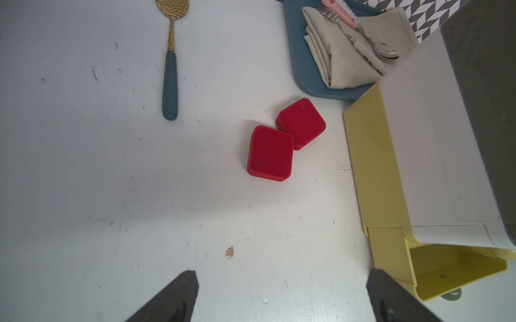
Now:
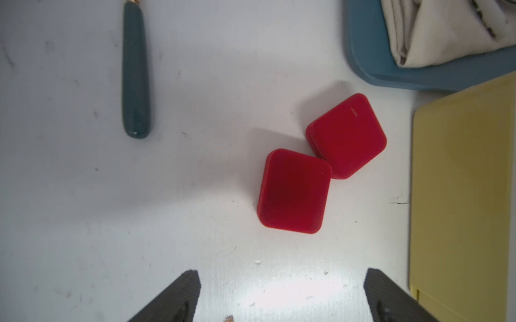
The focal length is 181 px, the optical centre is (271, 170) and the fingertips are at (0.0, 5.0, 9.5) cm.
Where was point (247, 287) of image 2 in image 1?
[243, 224]
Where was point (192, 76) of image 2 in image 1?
[203, 89]
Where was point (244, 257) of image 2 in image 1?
[239, 202]
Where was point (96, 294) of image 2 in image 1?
[132, 224]
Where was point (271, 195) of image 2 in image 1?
[256, 153]
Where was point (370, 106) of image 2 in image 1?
[312, 105]
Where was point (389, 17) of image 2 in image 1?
[317, 62]
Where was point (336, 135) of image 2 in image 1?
[294, 119]
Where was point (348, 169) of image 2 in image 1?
[304, 140]
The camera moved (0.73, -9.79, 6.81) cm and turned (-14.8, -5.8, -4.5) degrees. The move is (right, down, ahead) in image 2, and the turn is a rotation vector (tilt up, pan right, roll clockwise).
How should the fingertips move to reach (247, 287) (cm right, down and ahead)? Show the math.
In image 1: (243, 224)
Lens distortion: small
Without the rotation = (243, 224) rotated by (14.8, 5.8, 4.5) degrees = (260, 174)
Parallax in y = 174 - 287 = -113 px
Pixels from centre = 174 - 170 = 4 px
Depth = (focal length · move down - pixels from centre · move ahead) / parallax = (181 · (-9.79) - 4 · 6.81) / (-113) = (-1771.99 - 27.24) / (-113) = -1799.23 / (-113) = 15.9 cm
Right of the camera ≈ -2.2 cm
Down from the camera ≈ 9.6 cm
From the fingertips = (right, down, depth) - fingertips = (-2.2, 9.6, 15.9) - (0.0, 5.0, 9.5) = (-2.2, 4.6, 6.4) cm
Between the fingers? no
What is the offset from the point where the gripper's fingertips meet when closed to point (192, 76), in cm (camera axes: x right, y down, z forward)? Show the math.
In image 1: (203, 89)
Lens distortion: small
Without the rotation = (203, 89) rotated by (14.8, 5.8, 4.5) degrees = (223, 23)
Parallax in y = 23 - 76 = -53 px
Pixels from centre = 23 - 170 = -147 px
Depth = (focal length · move down - pixels from centre · move ahead) / parallax = (181 · (-9.79) - (-147) · 6.81) / (-53) = (-1771.99 - (-1001.07)) / (-53) = -770.92 / (-53) = 14.5 cm
Right of the camera ≈ -6.4 cm
Down from the camera ≈ -7.1 cm
From the fingertips = (right, down, depth) - fingertips = (-6.4, -7.1, 14.5) - (0.0, 5.0, 9.5) = (-6.4, -12.1, 5.0) cm
Between the fingers? no
